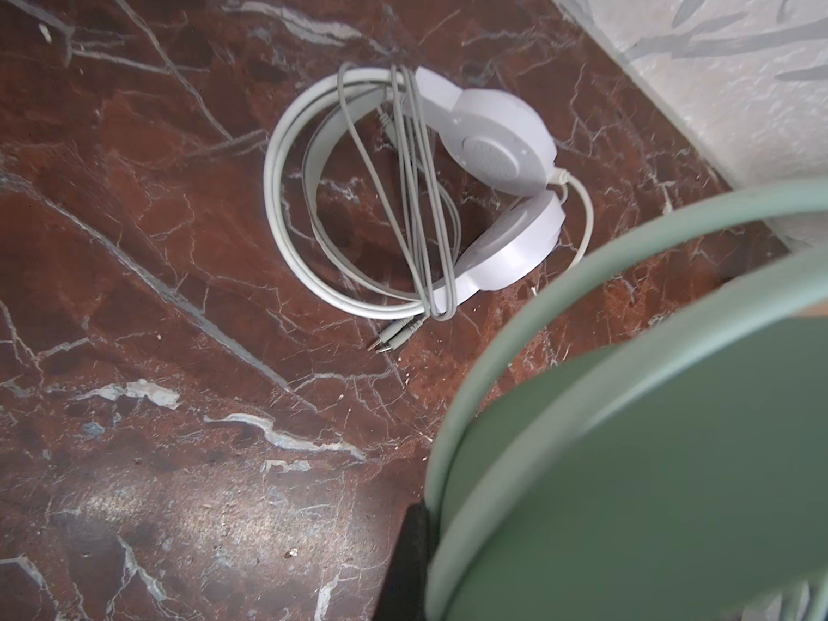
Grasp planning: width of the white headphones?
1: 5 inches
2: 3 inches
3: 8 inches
3
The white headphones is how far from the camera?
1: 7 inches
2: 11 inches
2
